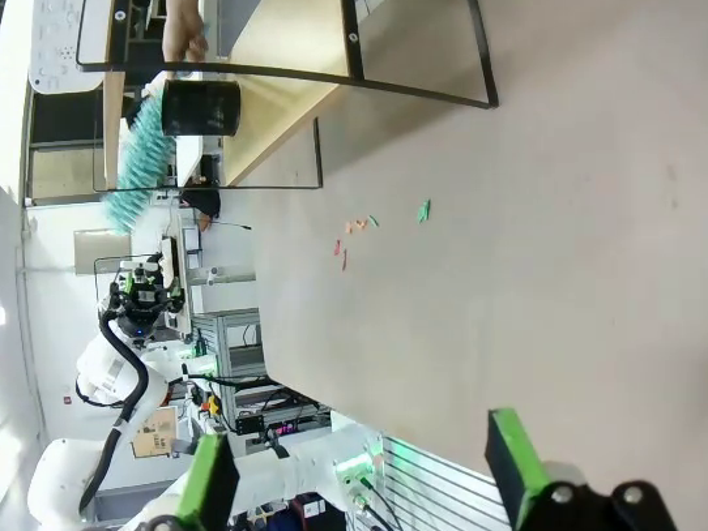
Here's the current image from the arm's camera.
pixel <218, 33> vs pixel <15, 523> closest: Pixel <218, 33>.
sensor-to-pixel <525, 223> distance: 40.9 cm.
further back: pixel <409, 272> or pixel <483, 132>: Pixel <409, 272>.
